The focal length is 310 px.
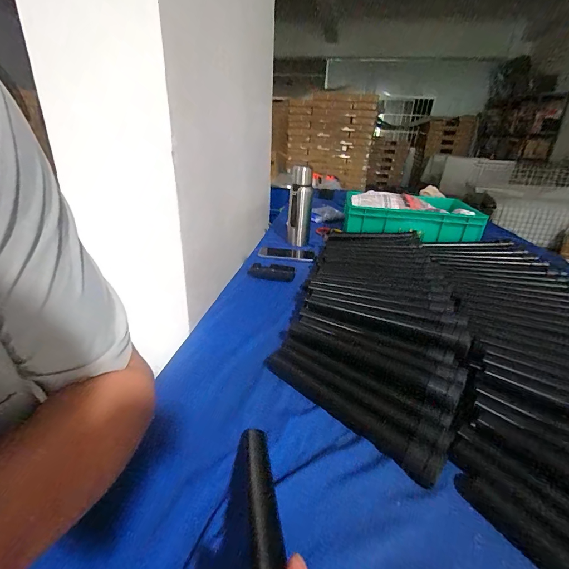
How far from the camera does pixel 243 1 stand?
1220 millimetres

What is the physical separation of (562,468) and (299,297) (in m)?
0.468

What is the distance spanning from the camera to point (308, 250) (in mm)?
982

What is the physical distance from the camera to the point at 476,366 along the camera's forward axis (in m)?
0.406

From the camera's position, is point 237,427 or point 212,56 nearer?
point 237,427

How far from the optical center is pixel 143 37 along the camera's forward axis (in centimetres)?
79.2

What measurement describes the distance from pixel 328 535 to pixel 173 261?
3.111 ft

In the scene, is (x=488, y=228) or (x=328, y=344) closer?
(x=328, y=344)

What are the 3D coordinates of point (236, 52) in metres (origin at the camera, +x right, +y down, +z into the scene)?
(-0.209, -1.007, 1.350)

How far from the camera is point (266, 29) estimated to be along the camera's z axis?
1419mm

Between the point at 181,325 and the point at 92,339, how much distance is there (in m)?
0.895

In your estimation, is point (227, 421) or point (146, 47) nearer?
point (227, 421)

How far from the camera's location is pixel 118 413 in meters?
0.232

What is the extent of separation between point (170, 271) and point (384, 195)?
76.8cm

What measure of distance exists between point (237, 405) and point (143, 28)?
0.930 m

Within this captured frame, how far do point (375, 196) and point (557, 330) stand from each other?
0.669 m

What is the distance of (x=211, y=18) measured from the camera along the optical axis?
126.9cm

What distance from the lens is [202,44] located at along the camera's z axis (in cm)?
132.1

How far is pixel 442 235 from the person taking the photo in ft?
2.953

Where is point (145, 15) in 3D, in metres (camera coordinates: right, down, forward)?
(-0.344, -0.665, 0.772)

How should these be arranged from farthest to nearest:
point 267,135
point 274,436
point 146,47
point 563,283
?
point 267,135 > point 146,47 > point 563,283 > point 274,436

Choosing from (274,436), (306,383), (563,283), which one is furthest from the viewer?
(563,283)

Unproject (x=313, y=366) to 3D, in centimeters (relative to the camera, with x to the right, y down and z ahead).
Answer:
(4.2, 12.0, 45.5)
